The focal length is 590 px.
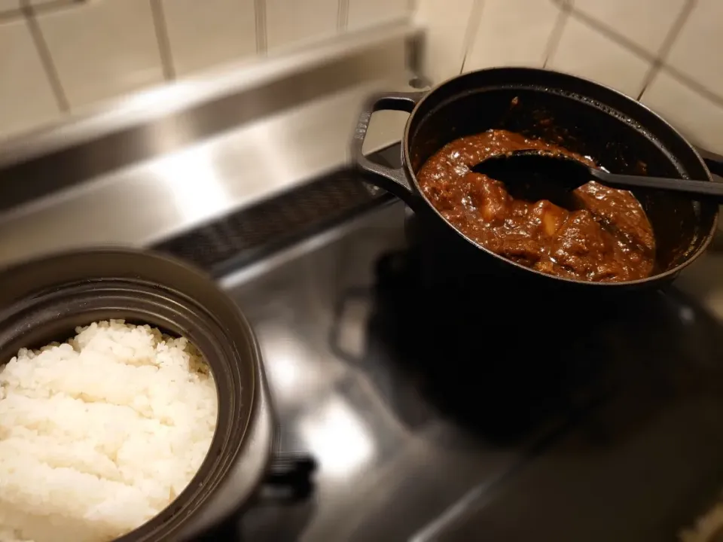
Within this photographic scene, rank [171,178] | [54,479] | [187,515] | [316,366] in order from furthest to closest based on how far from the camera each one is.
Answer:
[171,178]
[316,366]
[54,479]
[187,515]

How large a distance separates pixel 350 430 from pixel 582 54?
517 millimetres

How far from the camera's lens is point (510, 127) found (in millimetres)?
678

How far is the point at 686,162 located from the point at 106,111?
649 mm

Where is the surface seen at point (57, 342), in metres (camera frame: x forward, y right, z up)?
(0.55, -0.28, -0.07)

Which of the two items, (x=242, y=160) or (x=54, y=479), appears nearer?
(x=54, y=479)

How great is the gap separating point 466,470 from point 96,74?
0.60 m

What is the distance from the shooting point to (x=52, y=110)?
2.21ft

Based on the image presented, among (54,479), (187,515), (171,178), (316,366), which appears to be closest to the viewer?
(187,515)

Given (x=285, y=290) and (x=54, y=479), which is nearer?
(x=54, y=479)

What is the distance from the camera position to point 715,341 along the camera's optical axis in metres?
0.71

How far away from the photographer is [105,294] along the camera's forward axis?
0.53 m

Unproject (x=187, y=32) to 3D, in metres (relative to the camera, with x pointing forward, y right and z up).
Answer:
(0.70, -0.21, 0.28)

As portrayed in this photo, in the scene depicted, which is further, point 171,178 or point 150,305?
point 171,178

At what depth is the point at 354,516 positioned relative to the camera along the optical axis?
0.56 meters

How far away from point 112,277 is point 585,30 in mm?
587

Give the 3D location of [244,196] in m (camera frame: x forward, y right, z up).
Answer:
(0.76, -0.15, 0.10)

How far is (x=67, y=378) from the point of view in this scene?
1.70ft

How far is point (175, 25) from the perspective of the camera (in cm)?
68

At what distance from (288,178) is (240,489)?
0.47 metres

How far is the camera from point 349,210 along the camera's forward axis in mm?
763

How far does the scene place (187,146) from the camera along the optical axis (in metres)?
0.78

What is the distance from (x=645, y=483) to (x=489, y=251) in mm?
322
